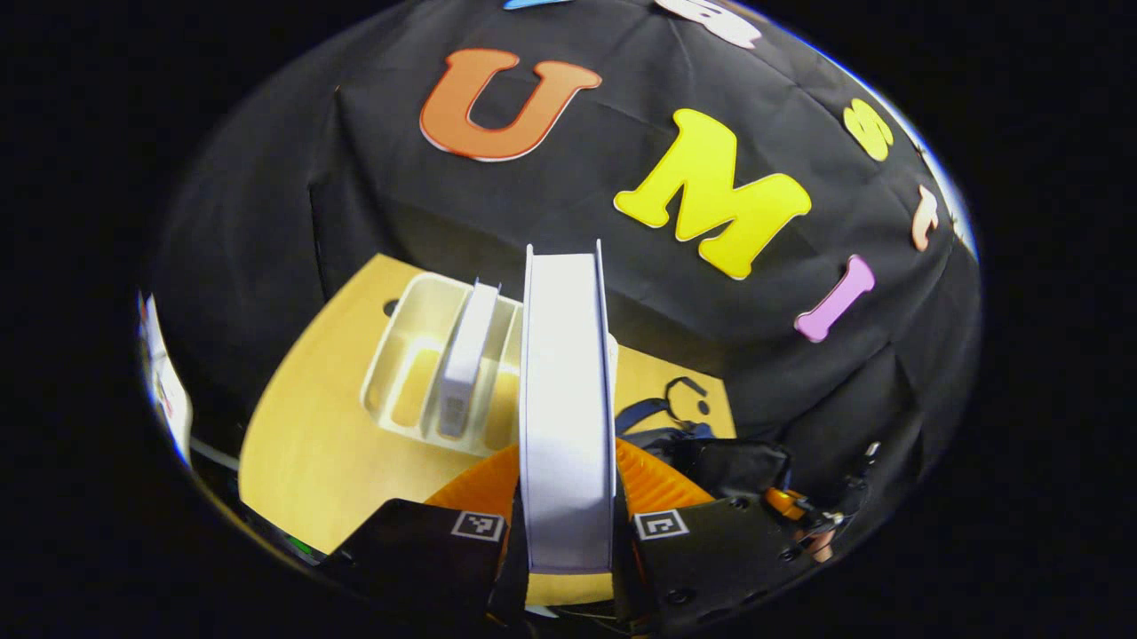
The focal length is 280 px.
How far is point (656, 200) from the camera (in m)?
0.44
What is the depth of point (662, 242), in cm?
50.6
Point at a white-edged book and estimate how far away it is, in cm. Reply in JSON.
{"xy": [567, 409], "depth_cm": 11.4}
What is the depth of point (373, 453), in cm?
31.4
